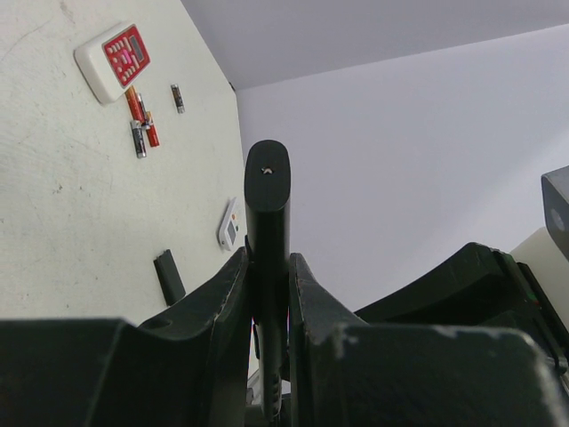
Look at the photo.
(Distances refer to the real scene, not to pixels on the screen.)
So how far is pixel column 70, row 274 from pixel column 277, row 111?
It comes to 80 cm.

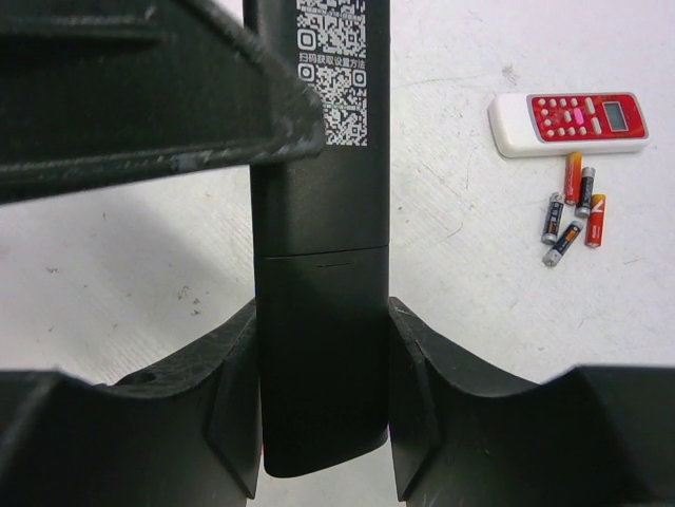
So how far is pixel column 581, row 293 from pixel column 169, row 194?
It comes to 32 cm.

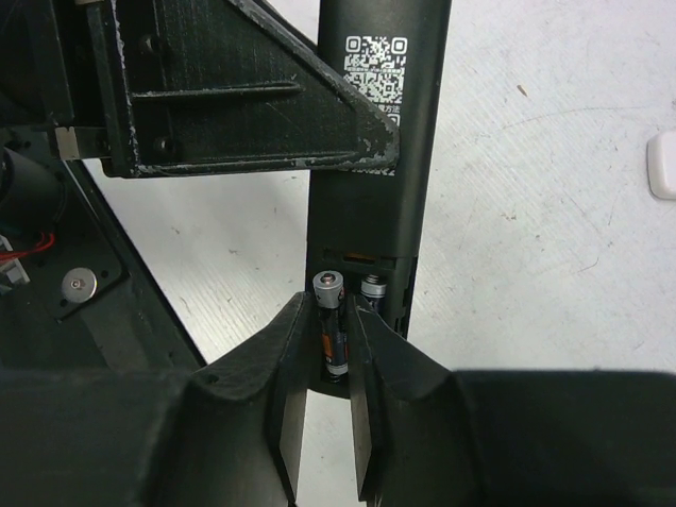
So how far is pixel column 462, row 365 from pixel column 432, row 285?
It comes to 6 cm.

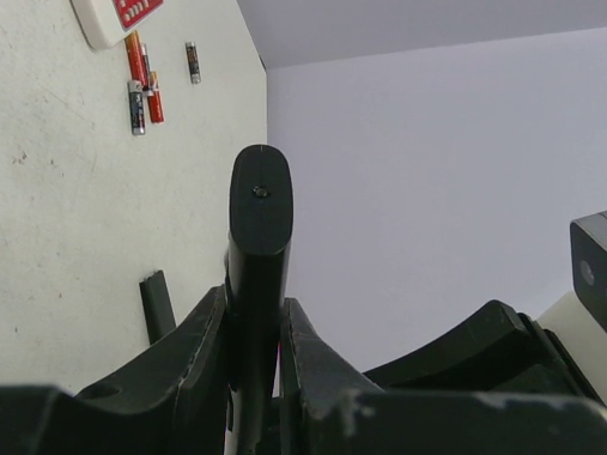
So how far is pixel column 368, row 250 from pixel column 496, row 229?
It comes to 22 cm.

